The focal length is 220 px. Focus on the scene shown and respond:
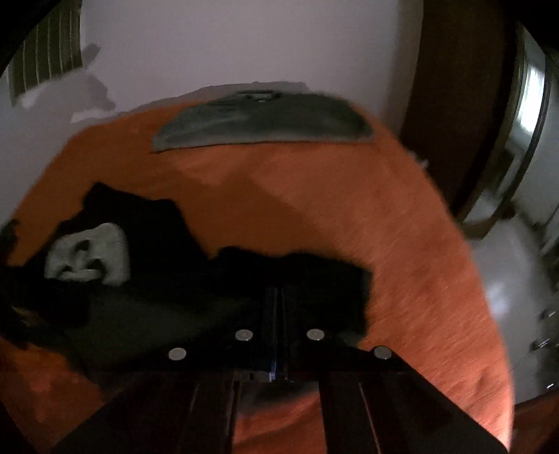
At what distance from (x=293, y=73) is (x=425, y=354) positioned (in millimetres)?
972

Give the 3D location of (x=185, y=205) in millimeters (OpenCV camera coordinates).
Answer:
(-131, -41, 280)

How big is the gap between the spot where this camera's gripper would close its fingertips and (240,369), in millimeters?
73

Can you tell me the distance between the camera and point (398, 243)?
26.1 cm

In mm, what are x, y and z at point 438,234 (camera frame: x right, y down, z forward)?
(253, 0, 273)

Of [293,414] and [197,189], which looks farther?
[197,189]

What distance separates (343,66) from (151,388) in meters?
1.042

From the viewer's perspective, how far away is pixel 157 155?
1.275 feet

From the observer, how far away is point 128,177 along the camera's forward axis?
0.344 meters

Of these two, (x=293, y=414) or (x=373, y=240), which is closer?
(x=293, y=414)

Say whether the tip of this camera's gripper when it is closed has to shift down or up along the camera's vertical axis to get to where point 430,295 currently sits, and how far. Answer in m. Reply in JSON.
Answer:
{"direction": "down", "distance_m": 0.038}

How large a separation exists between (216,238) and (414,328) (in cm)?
24.9

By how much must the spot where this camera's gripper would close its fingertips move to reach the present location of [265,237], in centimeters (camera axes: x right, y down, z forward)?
(-1.7, -3.3, 12.0)

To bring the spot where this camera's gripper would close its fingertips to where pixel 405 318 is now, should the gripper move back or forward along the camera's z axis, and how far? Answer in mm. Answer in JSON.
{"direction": "forward", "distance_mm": 63}

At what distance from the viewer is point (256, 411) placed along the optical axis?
0.442ft

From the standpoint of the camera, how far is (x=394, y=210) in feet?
0.997

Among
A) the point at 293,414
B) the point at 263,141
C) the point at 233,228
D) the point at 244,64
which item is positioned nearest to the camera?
the point at 293,414

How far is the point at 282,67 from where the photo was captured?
0.688 m

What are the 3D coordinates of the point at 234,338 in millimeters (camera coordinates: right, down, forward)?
(-17, 40, 75)

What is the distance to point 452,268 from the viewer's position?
0.760 feet

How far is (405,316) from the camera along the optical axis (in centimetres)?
19.5

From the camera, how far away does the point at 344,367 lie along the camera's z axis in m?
0.060

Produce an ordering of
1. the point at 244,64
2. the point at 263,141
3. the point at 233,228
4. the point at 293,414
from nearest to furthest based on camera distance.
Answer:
the point at 293,414 → the point at 233,228 → the point at 263,141 → the point at 244,64

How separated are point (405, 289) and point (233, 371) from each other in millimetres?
229

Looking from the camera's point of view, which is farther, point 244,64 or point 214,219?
point 244,64

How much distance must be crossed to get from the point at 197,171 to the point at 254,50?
69.5cm

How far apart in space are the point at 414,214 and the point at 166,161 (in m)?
0.465
